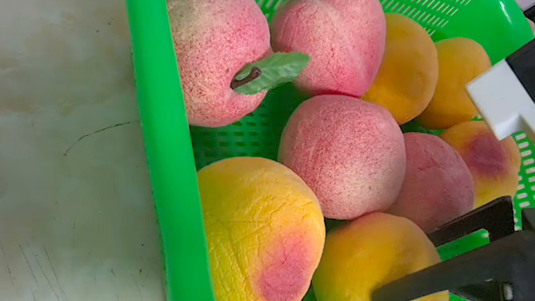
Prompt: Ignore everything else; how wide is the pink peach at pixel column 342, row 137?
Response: 0.075 meters

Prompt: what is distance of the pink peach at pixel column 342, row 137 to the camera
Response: 0.229 meters

